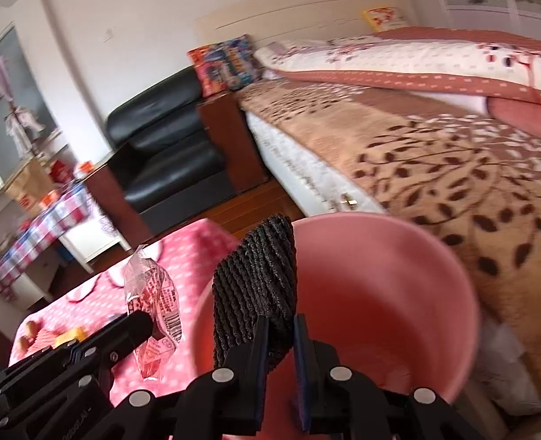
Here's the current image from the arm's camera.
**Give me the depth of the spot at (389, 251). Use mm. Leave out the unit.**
247

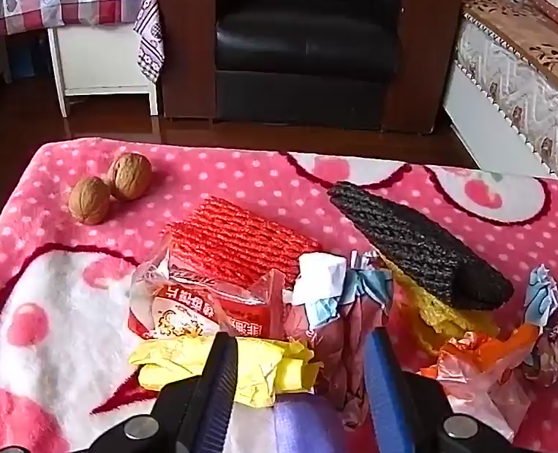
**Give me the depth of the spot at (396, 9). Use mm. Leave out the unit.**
1252

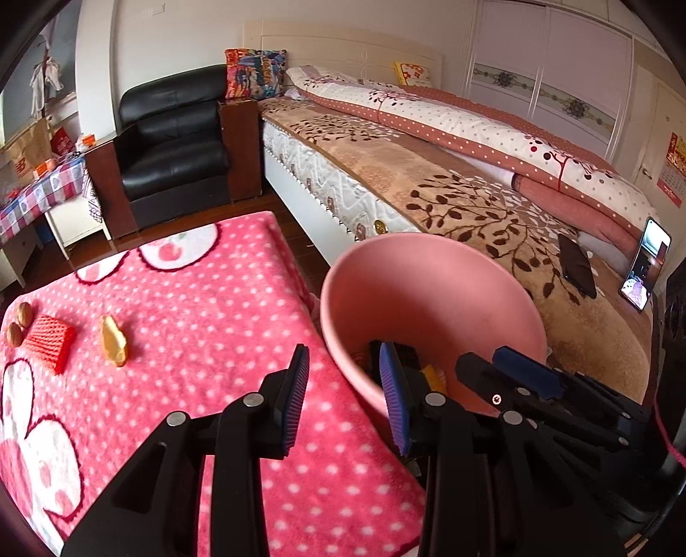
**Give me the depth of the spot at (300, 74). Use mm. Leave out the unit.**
1175

